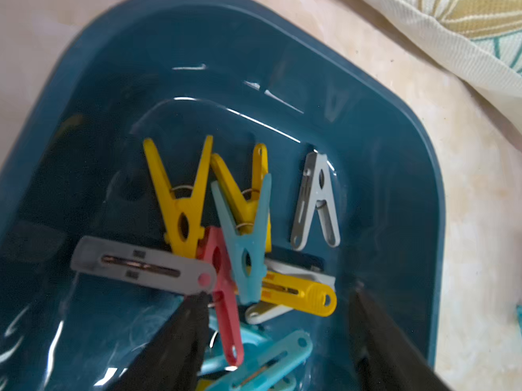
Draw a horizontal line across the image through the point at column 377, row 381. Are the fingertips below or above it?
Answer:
Above
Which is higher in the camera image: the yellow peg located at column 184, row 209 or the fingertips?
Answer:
The yellow peg located at column 184, row 209
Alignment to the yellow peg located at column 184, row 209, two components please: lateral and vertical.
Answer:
Left: 4.2 centimeters, up: 1.3 centimeters
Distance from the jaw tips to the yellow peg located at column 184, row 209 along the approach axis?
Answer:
3.6 centimeters
